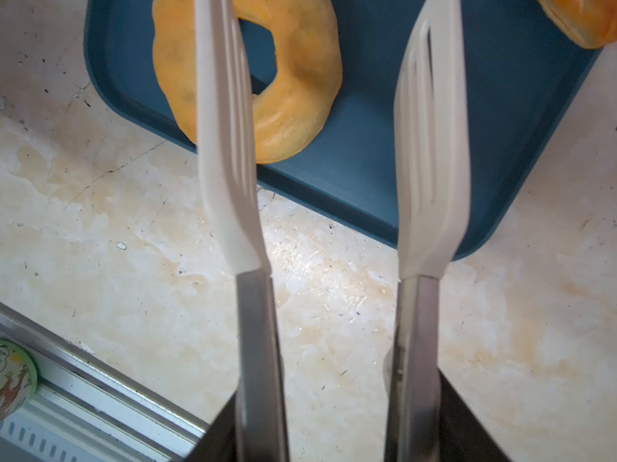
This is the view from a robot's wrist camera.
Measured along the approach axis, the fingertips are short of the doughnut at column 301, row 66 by 102 mm.
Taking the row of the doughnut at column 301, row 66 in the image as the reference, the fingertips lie below it.
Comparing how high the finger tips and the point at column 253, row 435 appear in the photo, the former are higher.
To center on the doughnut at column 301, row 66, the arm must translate left.
